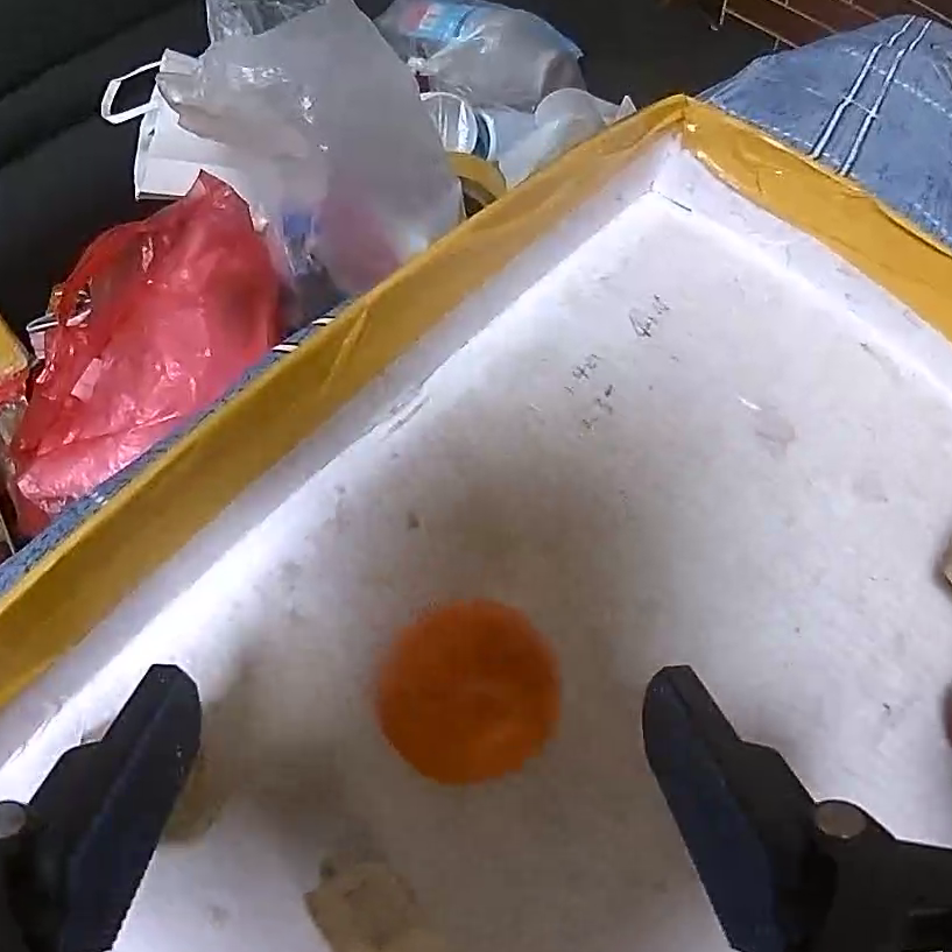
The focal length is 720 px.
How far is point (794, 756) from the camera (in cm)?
14.2
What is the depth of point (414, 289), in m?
0.157
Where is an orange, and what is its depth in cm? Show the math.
Pixel: (471, 675)
Opposite edges: (378, 699), (558, 685)
Size in the image = √((558 − 378)² + (699 − 685)²) = 181 px
Physical size ≈ 3.9 cm
Depth = focal length × physical size / size in the image = 720 × 3.9 / 181 = 15.5 cm
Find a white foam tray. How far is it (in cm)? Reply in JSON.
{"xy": [677, 438], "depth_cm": 18.5}
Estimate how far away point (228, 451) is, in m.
0.138
